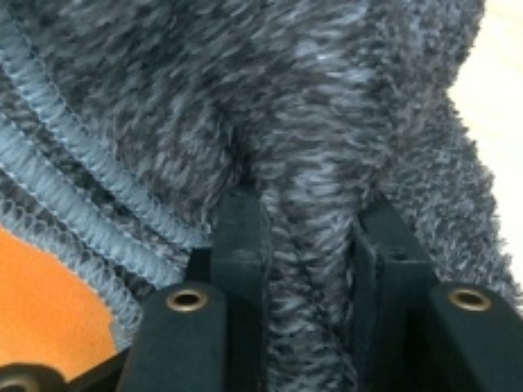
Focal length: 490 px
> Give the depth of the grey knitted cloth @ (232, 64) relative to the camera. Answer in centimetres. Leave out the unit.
8.6
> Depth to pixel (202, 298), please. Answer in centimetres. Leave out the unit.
7.0
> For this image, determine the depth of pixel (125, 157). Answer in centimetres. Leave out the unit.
8.5
